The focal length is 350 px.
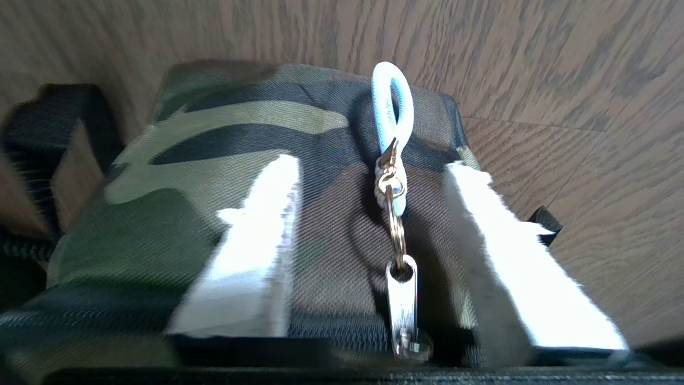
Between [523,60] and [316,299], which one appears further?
[523,60]

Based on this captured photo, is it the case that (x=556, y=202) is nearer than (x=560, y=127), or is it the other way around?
(x=560, y=127)

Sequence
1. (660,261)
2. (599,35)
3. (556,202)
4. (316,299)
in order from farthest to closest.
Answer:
(660,261) > (556,202) > (599,35) > (316,299)

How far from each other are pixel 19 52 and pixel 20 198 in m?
0.173

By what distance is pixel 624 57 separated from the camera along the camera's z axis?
0.205 metres

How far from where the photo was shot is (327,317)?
105 millimetres

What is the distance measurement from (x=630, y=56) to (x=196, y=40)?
0.265m

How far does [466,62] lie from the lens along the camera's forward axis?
21.3 cm

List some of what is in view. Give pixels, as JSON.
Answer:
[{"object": "bag", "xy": [214, 177]}]

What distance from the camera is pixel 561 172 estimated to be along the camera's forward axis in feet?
0.884

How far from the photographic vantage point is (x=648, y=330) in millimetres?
455

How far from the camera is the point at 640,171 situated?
0.265m

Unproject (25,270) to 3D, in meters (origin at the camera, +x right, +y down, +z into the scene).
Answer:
(-0.332, 0.081, 0.357)

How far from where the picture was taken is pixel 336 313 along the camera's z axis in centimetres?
10.6

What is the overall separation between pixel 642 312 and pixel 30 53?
2.164 ft

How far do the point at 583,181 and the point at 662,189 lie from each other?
0.068 metres

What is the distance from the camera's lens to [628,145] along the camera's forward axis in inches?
9.78

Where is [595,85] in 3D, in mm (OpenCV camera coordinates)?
(162, -70, 217)
